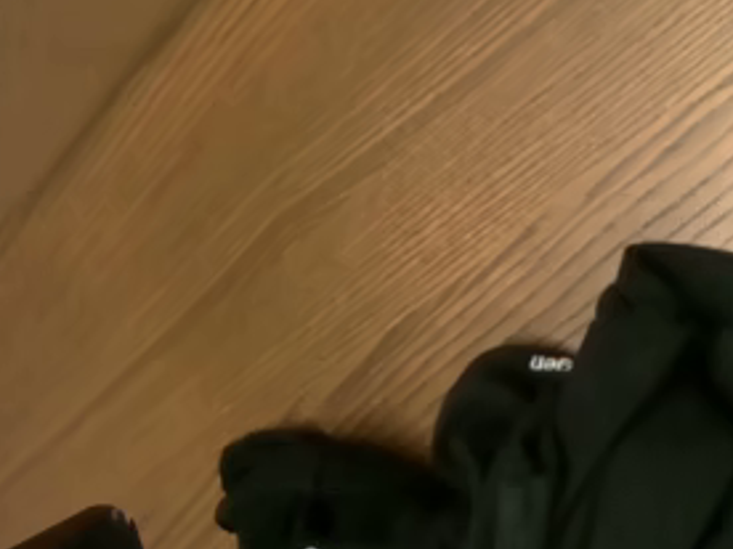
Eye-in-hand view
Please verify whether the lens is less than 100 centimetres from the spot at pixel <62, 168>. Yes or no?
Yes
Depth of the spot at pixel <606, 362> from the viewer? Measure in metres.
I'd say 0.377 metres.
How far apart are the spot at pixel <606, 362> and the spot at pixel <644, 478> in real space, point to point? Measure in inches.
~2.1 inches
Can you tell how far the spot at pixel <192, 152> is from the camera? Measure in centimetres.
Close to 59.5 centimetres.
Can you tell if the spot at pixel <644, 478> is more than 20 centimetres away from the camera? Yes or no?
Yes
